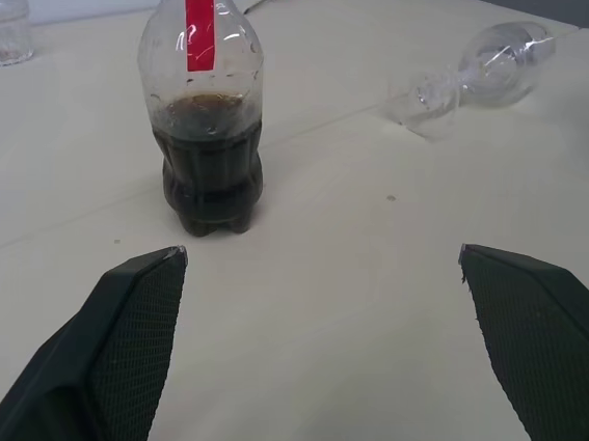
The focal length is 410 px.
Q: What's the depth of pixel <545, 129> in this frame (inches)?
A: 13.7 inches
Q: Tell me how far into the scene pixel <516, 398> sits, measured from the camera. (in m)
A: 0.080 metres
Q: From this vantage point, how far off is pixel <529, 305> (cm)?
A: 7.5 centimetres
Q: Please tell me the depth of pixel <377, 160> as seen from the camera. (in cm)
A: 30.2 centimetres
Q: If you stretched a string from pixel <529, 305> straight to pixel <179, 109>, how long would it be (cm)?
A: 16.5 centimetres
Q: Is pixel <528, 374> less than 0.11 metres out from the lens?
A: yes
